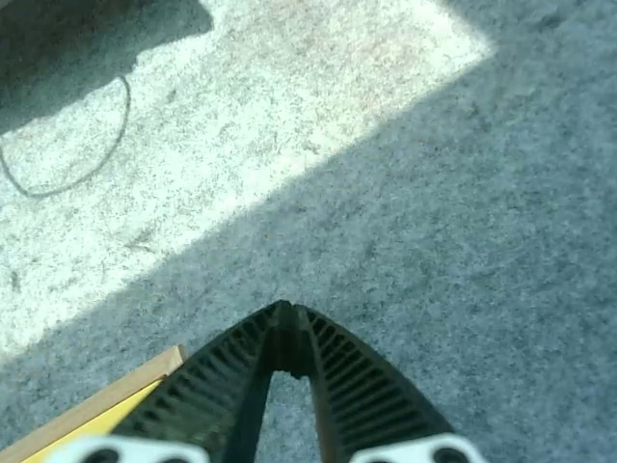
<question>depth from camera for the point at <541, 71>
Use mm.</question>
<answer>186 mm, roughly.</answer>
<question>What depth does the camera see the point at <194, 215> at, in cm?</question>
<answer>That's 21.8 cm.</answer>
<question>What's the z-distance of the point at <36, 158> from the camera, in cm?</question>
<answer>Looks like 26.5 cm.</answer>
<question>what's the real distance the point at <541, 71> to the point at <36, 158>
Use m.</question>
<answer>It comes to 0.279 m.</answer>
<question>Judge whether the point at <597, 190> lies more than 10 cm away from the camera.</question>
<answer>yes</answer>
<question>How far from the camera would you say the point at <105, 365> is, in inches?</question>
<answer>Its depth is about 8.2 in.</answer>
